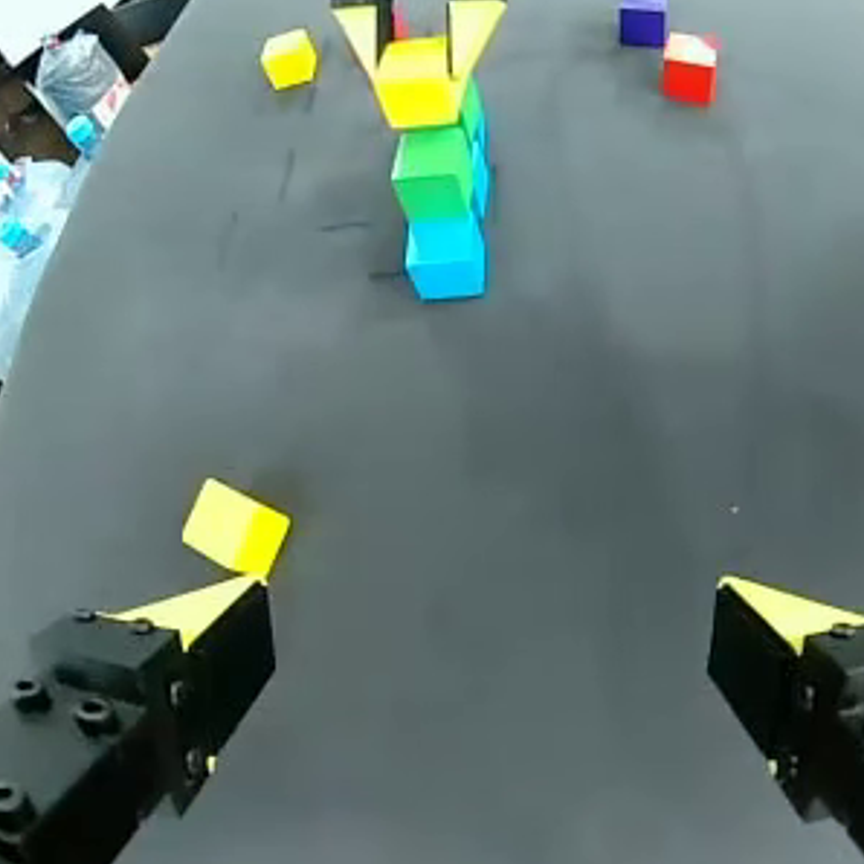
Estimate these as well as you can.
Input: narrower than 70 millimeters, the straddled blue cube at (x=445, y=256)?
Options: No | Yes
Output: Yes
Input: depth of the straddled blue cube at (x=445, y=256)
Options: 162 millimeters | 440 millimeters | 726 millimeters | 267 millimeters
Output: 267 millimeters
Input: The yellow cube at (x=239, y=532) is how far from the green cube at (x=433, y=175)?
Options: 168 millimeters | 310 millimeters
Output: 168 millimeters
